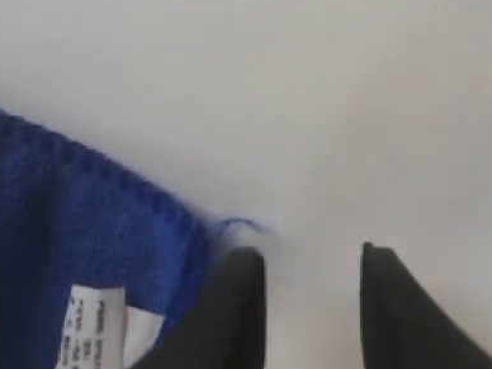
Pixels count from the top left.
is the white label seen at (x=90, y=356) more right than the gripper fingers No.
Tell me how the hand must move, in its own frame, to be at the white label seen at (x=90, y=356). 5.1 cm left, 2.9 cm down, 1.6 cm forward.
